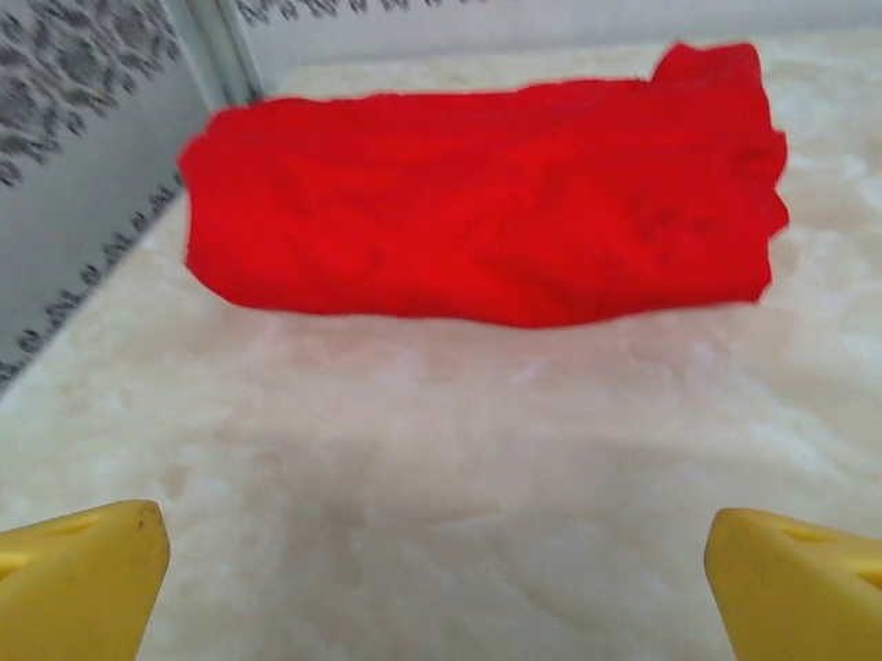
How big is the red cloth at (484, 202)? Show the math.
True span ≈ 23.2 cm
Edge pixels: (189, 240), (785, 164)
Span in pixels = √((785 − 189)² + (240 − 164)²) = 601 px
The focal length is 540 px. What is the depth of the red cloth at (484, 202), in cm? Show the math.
Distance = focal length × true span / span in pixels = 540 × 23.2 / 601 = 20.8 cm
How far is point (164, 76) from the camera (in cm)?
41.2
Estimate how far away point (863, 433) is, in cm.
16.8
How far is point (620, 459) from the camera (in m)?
0.175
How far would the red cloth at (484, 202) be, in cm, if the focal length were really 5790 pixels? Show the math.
Distance = focal length × true span / span in pixels = 5790 × 23.2 / 601 = 223.5 cm
